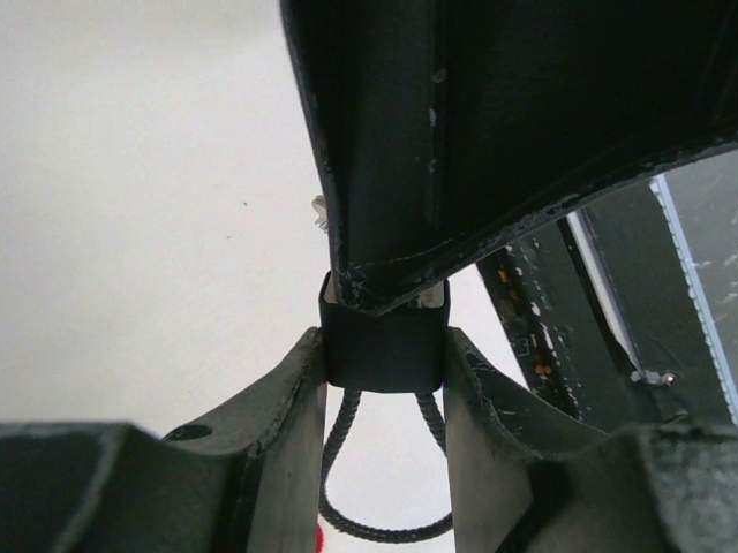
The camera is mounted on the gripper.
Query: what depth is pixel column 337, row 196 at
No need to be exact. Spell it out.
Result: One hundred one millimetres.
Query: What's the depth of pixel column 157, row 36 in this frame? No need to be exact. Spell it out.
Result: Two hundred eighty-five millimetres.
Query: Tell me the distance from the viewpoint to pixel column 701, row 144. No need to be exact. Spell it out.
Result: Sixty-five millimetres.
